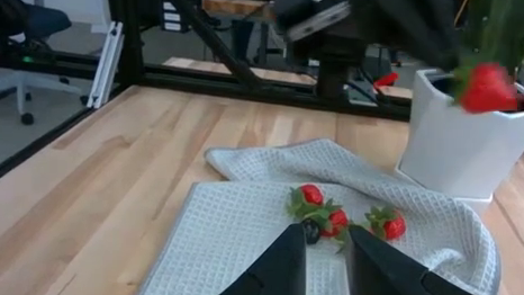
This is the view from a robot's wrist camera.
Which is closer to the fingertips of the gripper in this image, the dark berry @ (313,229) or the red strawberry @ (489,96)?
The red strawberry.
To reach the red strawberry @ (489,96), which way would the grey waffle cloth @ (232,220) need to slide across the image, right or left?
Right.
In the image, should the red strawberry @ (489,96) move up or down to reach the grey waffle cloth @ (232,220)?
Down.
